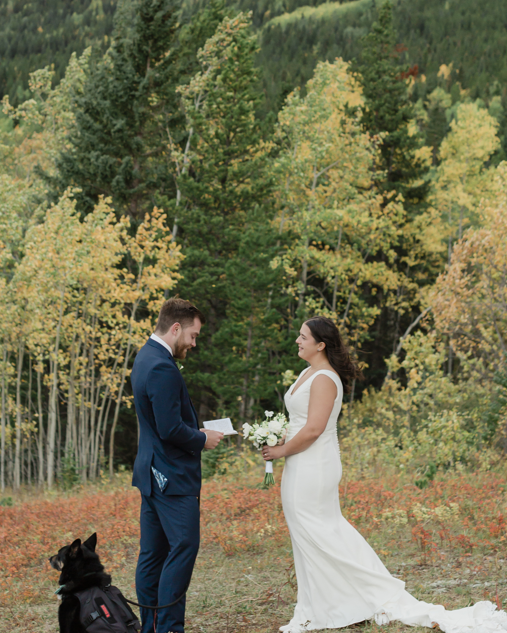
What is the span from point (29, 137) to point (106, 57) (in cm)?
1523

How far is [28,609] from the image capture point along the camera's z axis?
5574 mm

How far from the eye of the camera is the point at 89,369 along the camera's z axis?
16494 millimetres

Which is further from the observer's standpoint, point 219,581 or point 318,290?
point 318,290

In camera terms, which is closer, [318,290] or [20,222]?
[20,222]

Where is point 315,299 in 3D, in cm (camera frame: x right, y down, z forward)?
(208, -56, 2335)

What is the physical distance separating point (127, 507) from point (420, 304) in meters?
19.8

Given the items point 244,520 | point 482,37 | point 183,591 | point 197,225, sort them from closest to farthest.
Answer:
point 183,591 < point 244,520 < point 197,225 < point 482,37

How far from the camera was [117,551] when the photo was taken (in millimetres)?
7253

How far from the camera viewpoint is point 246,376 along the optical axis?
69.2ft

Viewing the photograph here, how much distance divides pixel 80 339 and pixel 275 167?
9.68m

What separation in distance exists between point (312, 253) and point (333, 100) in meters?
6.04

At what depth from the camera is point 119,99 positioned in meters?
21.7

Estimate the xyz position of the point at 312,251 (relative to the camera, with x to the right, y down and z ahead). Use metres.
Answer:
(1.93, -2.12, 22.77)

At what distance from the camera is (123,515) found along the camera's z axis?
871 cm

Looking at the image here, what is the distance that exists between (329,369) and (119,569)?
3.30m

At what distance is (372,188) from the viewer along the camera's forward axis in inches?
1051

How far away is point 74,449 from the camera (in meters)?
15.1

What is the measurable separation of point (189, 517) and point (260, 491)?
206 inches

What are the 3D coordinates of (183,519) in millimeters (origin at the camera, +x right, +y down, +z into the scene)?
(-419, 1216, 4130)

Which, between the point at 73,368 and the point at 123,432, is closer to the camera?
the point at 73,368

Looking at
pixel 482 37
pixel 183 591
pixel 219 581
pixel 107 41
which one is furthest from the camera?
pixel 482 37

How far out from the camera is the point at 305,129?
2316cm
